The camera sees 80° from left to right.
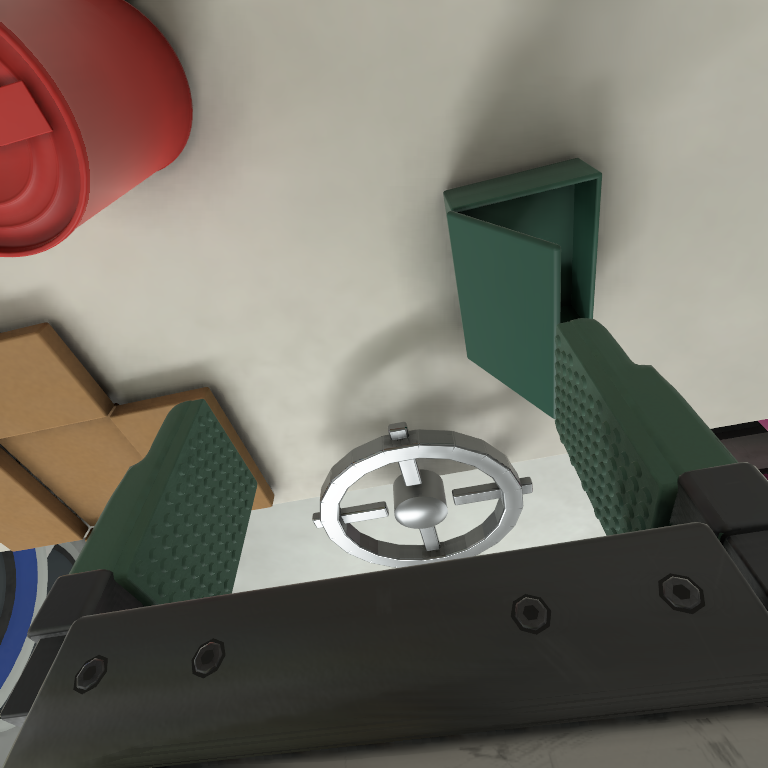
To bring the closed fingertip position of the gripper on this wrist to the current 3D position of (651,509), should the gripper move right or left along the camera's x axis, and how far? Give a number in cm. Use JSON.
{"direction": "right", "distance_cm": 4.5}

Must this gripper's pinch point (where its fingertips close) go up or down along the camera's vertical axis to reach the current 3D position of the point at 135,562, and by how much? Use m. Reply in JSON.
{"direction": "down", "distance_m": 0.026}

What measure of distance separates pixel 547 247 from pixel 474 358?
0.114 meters

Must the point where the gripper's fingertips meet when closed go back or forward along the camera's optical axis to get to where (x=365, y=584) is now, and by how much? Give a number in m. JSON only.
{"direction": "back", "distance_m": 0.067}

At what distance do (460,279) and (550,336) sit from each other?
0.233 ft

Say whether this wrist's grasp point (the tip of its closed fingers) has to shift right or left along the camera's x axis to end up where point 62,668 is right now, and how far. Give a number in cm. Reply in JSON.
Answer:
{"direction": "left", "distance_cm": 4.7}

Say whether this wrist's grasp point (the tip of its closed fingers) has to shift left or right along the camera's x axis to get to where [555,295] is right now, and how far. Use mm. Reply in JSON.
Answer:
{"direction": "right", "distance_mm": 74}

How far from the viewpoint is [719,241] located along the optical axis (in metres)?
0.298

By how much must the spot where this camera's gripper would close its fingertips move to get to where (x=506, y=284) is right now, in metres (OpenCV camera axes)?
(0.060, -0.058, 0.095)

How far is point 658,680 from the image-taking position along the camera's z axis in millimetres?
49

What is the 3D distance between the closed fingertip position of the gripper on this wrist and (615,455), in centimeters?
6.1

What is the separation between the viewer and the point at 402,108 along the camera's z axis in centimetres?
24.6

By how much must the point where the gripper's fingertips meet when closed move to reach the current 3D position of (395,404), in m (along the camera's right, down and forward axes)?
(0.009, 0.009, 0.247)

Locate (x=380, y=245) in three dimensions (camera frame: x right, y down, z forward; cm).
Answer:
(-0.2, -8.9, 29.3)

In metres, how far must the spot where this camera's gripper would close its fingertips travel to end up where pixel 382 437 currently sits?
0.206

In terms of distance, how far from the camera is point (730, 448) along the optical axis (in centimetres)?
122.4

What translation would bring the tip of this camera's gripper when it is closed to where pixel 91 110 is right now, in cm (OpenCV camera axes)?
(-10.0, -10.1, 2.3)

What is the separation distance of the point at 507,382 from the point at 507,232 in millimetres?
95

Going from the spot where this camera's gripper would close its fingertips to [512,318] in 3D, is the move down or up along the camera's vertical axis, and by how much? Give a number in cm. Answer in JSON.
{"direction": "up", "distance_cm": 4.2}

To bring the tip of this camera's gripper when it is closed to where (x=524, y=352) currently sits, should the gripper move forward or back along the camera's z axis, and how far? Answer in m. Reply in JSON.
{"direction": "forward", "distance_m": 0.109}
